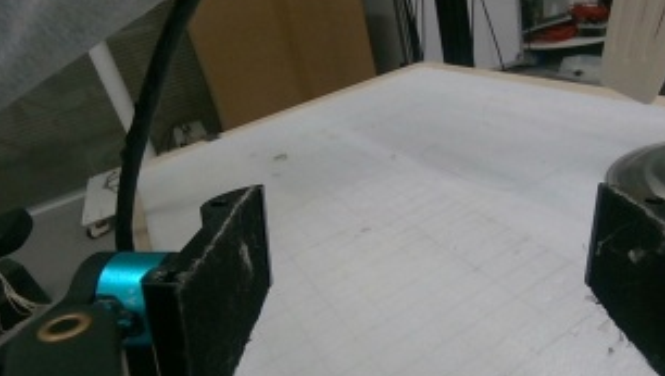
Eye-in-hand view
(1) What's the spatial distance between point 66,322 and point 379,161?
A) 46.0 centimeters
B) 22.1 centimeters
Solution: A
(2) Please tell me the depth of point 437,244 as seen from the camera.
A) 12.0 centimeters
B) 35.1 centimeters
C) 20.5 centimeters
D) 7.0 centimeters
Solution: B
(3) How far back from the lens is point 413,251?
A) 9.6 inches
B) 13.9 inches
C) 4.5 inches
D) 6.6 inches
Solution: B
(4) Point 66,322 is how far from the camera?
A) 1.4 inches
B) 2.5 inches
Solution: B
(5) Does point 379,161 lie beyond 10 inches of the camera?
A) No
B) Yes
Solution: B
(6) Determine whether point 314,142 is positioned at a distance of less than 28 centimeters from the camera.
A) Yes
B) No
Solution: B
